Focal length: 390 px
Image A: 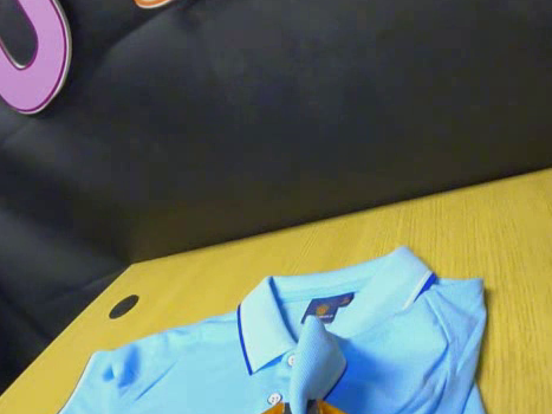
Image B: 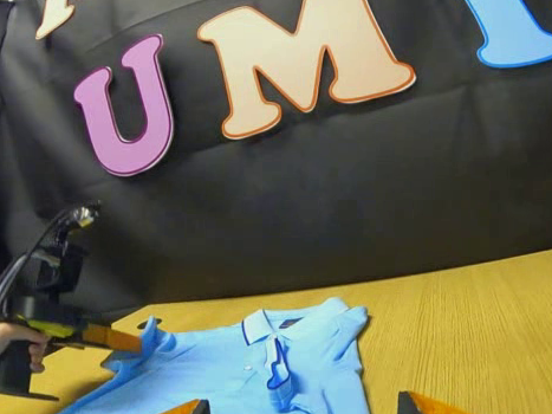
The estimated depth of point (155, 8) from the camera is 28 inches.
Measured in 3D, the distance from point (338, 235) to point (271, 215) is 5 inches.
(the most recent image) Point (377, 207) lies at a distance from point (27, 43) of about 43 inches.
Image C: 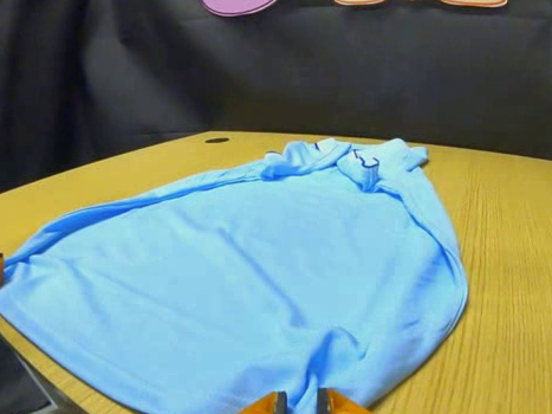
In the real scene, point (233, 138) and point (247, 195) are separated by 17 inches, point to point.
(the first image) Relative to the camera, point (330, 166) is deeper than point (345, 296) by 4 inches.
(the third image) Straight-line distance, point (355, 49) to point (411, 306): 27 inches.
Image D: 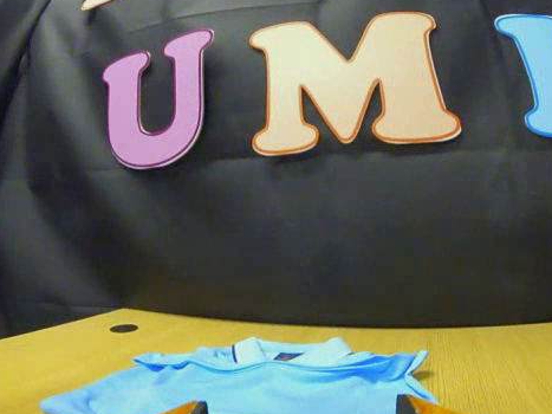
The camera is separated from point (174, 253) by 28 inches.
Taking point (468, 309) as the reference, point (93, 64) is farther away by 9 inches.
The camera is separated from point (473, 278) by 22 inches.
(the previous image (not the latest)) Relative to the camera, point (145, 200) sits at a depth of 16 inches.
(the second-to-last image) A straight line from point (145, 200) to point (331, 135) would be 21 inches long.
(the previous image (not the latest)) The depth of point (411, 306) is 8 inches.
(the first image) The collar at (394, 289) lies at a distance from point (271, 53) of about 11 inches.
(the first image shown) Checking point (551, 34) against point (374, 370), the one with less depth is point (374, 370).
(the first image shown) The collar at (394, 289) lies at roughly 11 inches from the camera.
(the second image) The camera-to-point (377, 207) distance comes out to 25 inches.
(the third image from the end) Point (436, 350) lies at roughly 13 inches from the camera.
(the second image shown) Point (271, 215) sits 28 inches from the camera.
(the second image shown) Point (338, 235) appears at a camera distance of 26 inches.
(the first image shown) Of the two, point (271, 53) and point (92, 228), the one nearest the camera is point (271, 53).
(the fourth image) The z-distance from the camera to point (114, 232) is 29 inches.
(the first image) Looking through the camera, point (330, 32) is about 13 inches away.
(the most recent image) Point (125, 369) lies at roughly 16 inches from the camera.
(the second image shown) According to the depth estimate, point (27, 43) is 33 inches from the camera.
